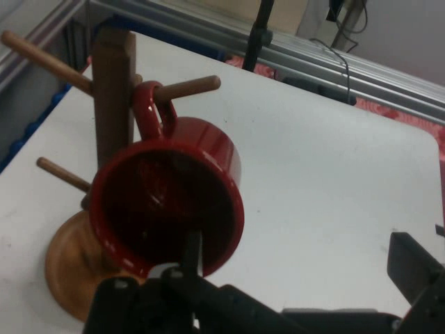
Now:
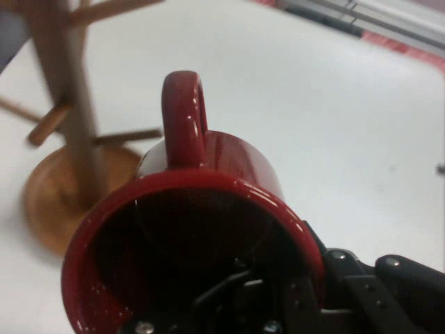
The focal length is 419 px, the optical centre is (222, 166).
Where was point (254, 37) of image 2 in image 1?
[258, 106]
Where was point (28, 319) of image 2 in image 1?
out of view
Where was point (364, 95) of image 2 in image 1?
[363, 158]
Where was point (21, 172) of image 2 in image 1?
[44, 234]
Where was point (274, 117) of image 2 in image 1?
[281, 179]
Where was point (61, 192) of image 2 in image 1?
[84, 253]
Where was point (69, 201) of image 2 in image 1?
[91, 261]
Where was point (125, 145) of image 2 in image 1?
hidden
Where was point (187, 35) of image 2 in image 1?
[197, 104]
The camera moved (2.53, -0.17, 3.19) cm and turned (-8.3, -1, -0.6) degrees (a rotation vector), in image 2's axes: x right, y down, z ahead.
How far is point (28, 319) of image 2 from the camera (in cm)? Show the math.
Same point in image 1: out of view, so can't triangulate
Depth ≈ 40.9 cm
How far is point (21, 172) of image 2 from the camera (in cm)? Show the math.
Same point in image 1: (44, 234)
Lens distortion: small
With the camera's turn undone = (44, 234) rotated by (8.3, 1, 0.6) degrees = (54, 171)
Disparity in x = 54 - 21 = 33 px
Pixels from centre = 54 - 222 = -168 px
Depth = (focal length * move right - pixels from centre * move ahead) / disparity = (419 * 2.53 - (-168) * 3.19) / 33 = (1060.07 - (-535.92)) / 33 = 1595.99 / 33 = 48.4 cm
